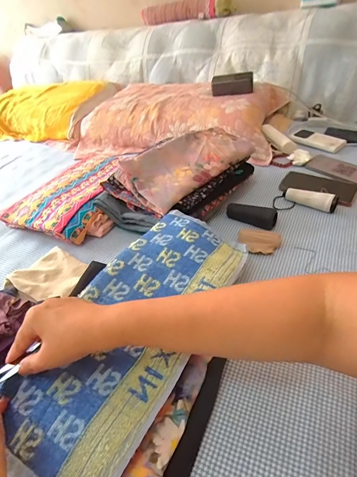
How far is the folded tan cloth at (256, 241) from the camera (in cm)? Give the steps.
Opposite edges: (237, 238), (281, 244)
Physical span ~ 8.5 cm
Apparent span = sqrt((281 - 237)**2 + (244 - 238)**2) = 44 px
Focal length ~ 290 px
Distance from the camera = focal length * physical span / apparent span = 290 * 8.5 / 44 = 56.0 cm
